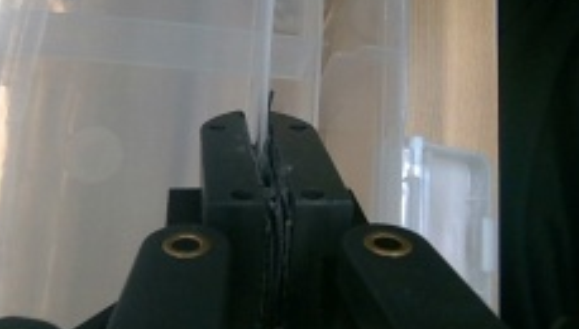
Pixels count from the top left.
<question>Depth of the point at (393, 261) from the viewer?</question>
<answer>7.5 centimetres</answer>
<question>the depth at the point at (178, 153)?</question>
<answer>19.6 centimetres</answer>
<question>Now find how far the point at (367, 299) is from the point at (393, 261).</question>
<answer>0.8 centimetres</answer>
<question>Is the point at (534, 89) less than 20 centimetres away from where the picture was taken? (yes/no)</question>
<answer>No</answer>
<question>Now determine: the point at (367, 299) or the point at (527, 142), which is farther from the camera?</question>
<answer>The point at (527, 142)</answer>
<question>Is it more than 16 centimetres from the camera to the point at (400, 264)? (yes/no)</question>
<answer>No</answer>
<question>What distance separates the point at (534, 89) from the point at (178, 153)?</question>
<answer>21.8 centimetres</answer>
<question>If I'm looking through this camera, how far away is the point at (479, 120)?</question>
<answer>29.8 centimetres</answer>
